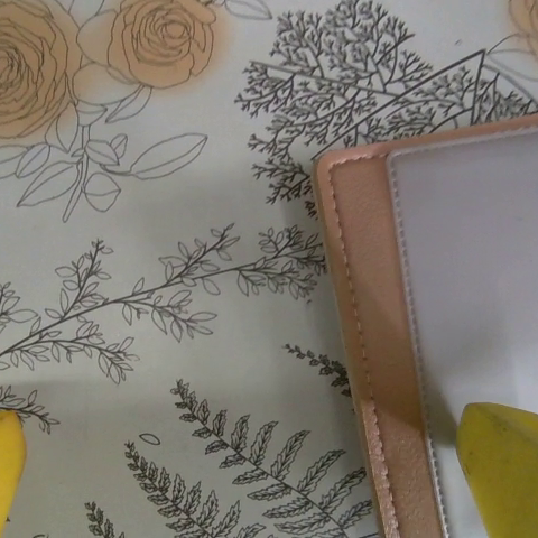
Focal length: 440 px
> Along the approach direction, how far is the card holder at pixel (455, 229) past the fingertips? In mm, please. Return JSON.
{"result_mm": 28}
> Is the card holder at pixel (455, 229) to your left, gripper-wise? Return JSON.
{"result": false}
